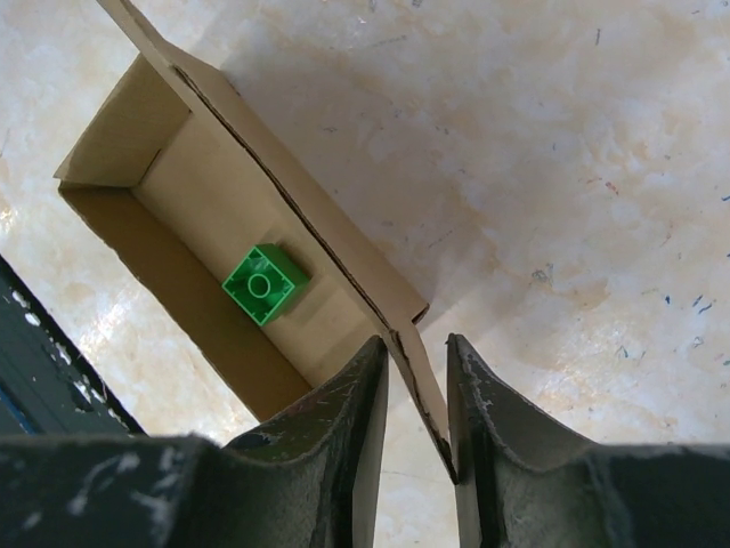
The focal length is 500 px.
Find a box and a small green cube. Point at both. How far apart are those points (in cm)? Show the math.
Box: at (186, 185), depth ≈ 29.1 cm
Small green cube: at (267, 280), depth ≈ 26.6 cm
Gap across the image ≈ 8.0 cm
Depth gap = 29.1 − 26.6 = 2.5 cm
Straight-line distance = √(gap across the image² + depth gap²) = √(8.0² + 2.5²) = 8.4 cm
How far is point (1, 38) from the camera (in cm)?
30.7
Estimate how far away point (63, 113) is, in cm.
30.5
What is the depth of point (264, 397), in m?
0.26
